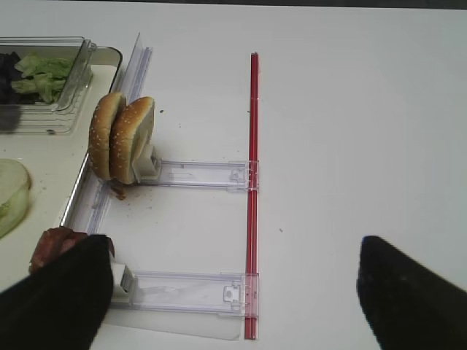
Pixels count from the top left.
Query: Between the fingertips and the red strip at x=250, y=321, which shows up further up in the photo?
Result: In the photo, the fingertips appear further up.
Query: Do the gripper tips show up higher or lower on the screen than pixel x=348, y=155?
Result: In the photo, the gripper tips appear lower than pixel x=348, y=155.
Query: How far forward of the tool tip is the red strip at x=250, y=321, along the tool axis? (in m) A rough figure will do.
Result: Around 0.14 m forward.
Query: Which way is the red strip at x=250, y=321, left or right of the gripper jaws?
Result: Right, no doubt.
